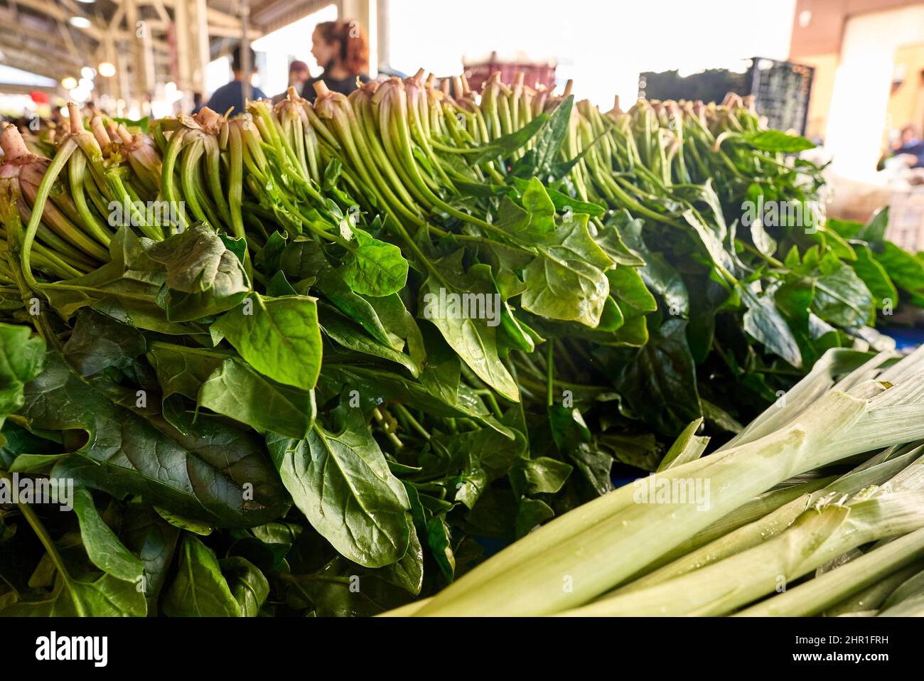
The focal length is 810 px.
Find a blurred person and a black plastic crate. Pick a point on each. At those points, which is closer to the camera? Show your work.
Blurred person: pixel (338, 57), depth ≈ 350.9 cm
Black plastic crate: pixel (751, 79), depth ≈ 286.9 cm
Comparison: 286.9 < 350.9
Closer: black plastic crate
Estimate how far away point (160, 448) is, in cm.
140.7
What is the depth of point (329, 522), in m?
1.412
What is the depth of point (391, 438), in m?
1.682
